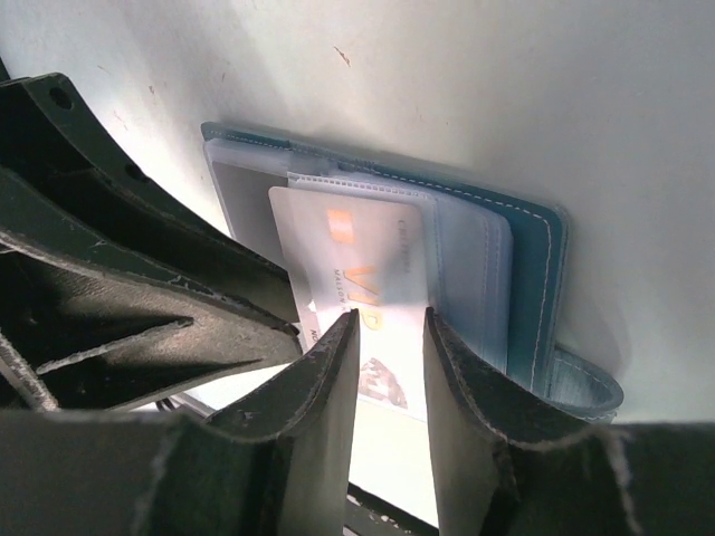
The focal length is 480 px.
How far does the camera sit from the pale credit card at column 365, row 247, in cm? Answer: The pale credit card at column 365, row 247 sits about 14.9 cm away.
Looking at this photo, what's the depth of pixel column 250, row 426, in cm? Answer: The camera is 6.8 cm from pixel column 250, row 426.
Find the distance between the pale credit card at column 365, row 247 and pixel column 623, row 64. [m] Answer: Straight line: 0.086 m.
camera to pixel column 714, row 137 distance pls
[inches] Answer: Somewhere near 3.0 in.
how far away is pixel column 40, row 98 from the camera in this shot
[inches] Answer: 6.3 in.
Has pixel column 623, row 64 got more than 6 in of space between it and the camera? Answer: No
